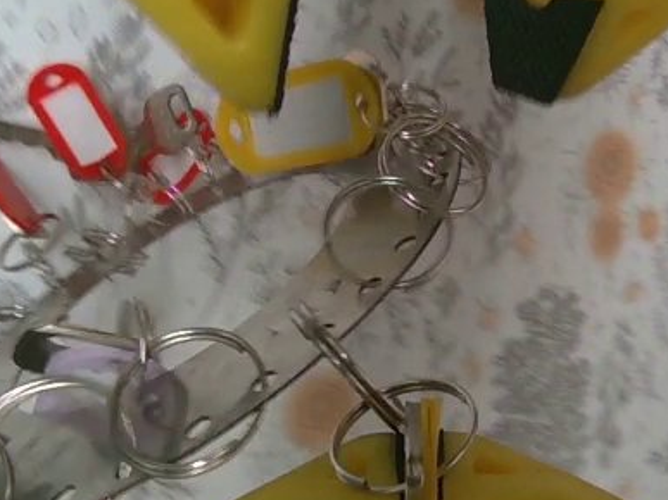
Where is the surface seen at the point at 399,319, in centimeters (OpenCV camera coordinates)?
(3.4, 3.6, 34.7)

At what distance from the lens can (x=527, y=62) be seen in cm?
8.9

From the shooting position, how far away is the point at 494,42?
0.095 m

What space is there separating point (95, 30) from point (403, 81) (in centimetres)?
13.6

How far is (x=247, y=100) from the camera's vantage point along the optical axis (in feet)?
0.243

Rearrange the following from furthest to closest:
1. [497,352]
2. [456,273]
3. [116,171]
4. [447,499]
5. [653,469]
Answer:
[653,469], [497,352], [456,273], [116,171], [447,499]

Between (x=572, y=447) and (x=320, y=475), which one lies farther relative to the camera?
(x=572, y=447)

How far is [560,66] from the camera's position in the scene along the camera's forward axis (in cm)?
8.4

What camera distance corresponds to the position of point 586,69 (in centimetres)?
8.3

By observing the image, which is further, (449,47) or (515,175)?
(515,175)

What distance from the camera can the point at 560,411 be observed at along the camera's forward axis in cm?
41.4

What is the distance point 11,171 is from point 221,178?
3.06 inches

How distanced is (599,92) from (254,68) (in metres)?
0.351

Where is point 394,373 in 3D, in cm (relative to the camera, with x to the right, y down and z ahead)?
(3.2, 6.4, 35.2)

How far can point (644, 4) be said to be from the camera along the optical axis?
0.256 ft

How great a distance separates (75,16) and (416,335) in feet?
0.705

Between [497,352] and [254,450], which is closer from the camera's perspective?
[254,450]

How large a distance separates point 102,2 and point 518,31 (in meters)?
0.211

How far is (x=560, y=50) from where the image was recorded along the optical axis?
8.3 cm

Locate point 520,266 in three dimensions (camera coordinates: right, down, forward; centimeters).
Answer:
(10.6, 0.9, 37.5)

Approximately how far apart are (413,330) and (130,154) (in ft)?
0.549

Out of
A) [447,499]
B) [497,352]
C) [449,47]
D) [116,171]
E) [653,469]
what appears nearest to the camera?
[447,499]

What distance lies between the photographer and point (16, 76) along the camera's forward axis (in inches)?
9.93
